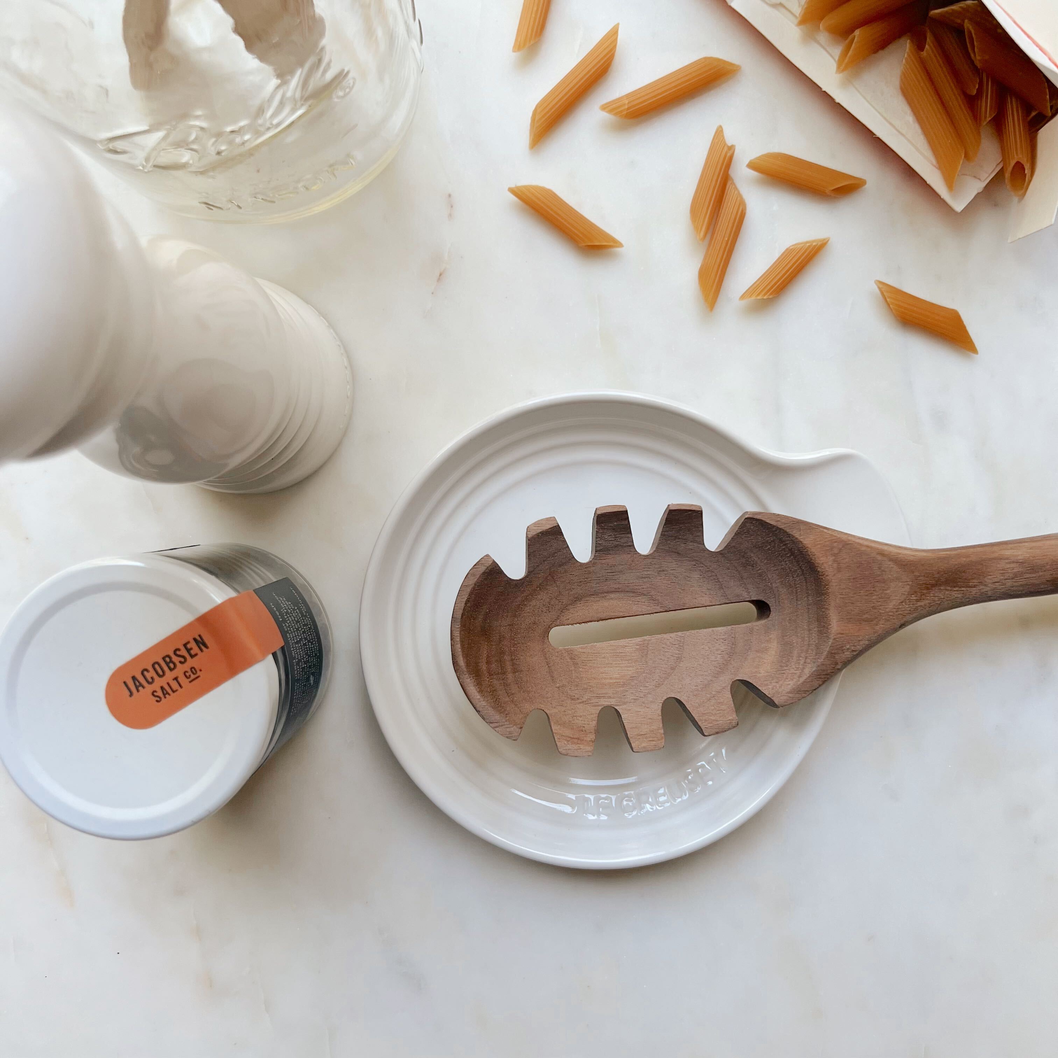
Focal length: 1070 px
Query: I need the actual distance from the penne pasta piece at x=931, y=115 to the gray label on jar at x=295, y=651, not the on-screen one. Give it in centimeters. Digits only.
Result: 21.6
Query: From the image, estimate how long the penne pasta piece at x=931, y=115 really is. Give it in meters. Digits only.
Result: 0.040
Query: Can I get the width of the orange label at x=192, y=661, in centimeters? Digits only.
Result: 1.5
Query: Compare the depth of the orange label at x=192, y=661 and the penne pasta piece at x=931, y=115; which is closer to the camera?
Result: orange label
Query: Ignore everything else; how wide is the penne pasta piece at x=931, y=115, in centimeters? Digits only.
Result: 0.8
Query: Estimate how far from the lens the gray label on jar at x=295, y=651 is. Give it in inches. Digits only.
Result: 10.1
